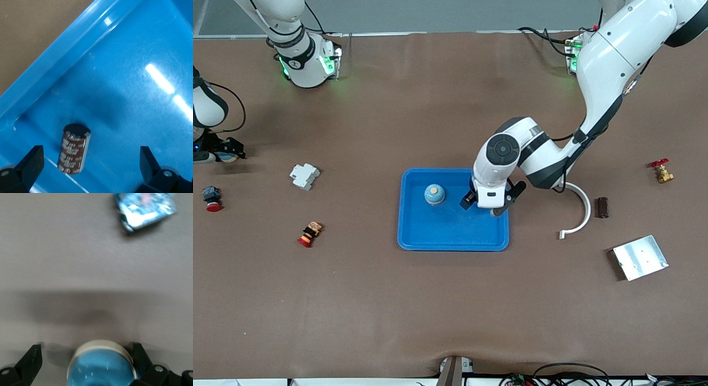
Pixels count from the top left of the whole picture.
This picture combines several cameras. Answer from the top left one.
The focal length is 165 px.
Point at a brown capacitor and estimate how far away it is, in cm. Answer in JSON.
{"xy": [74, 148], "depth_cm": 16.3}
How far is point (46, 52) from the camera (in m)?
0.135
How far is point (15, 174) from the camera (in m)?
0.104
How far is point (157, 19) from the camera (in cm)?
15.5
